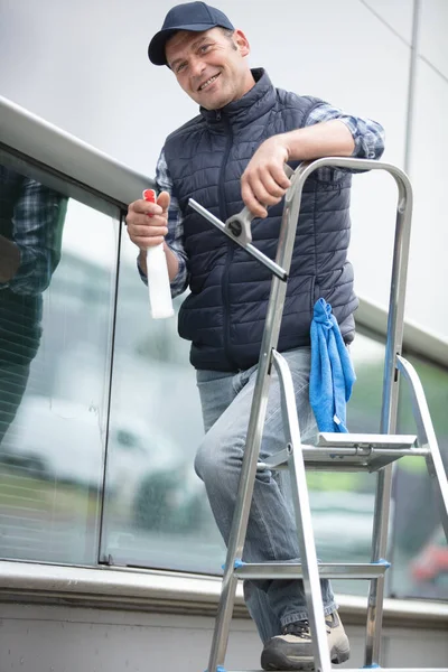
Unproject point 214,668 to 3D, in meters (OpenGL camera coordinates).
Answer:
(-0.02, -0.78, -5.03)

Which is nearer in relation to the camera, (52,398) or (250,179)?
(250,179)

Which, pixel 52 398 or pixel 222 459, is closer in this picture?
pixel 222 459

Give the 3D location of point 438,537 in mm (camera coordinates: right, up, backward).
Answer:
(1094, -1025, -10930)

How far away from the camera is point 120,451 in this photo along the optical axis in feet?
23.2

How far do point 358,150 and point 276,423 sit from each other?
2.35 feet

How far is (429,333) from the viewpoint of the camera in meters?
10.7

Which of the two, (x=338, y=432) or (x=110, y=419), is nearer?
(x=338, y=432)

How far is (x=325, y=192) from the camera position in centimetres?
556

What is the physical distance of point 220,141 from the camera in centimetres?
585

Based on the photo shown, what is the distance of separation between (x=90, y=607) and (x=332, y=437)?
6.40 feet

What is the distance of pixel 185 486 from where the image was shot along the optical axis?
300 inches

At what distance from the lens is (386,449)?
4.89m

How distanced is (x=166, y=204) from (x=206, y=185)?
421 mm

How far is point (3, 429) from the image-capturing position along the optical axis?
6199 millimetres

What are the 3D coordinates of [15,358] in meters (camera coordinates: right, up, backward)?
(-0.62, -0.07, -6.35)

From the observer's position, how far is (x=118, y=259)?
23.6 ft

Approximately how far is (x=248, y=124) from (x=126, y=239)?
1567 mm

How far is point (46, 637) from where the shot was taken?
6.06 metres

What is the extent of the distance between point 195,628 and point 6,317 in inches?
57.9

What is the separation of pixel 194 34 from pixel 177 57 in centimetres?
9

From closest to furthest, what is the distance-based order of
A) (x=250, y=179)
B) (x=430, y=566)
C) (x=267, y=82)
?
(x=250, y=179) < (x=267, y=82) < (x=430, y=566)

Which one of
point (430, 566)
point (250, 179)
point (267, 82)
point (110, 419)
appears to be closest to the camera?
point (250, 179)
